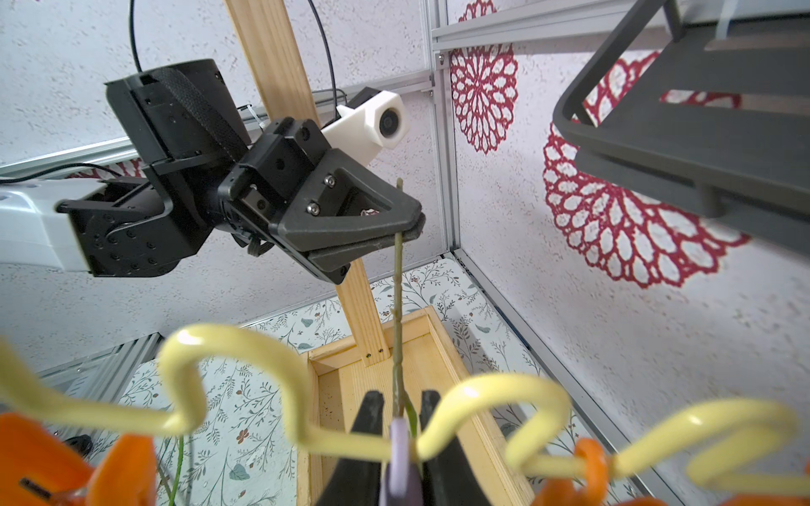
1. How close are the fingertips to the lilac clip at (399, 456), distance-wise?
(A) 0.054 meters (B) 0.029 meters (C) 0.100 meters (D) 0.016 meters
(B) 0.029 meters
